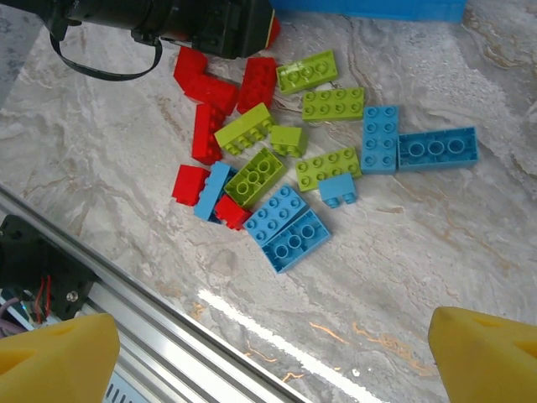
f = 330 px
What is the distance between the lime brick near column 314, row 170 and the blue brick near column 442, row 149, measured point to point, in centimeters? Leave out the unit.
11.8
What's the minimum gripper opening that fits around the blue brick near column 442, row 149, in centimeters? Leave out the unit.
3.4
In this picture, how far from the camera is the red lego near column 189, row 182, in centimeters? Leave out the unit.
35.9
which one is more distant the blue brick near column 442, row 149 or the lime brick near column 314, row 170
lime brick
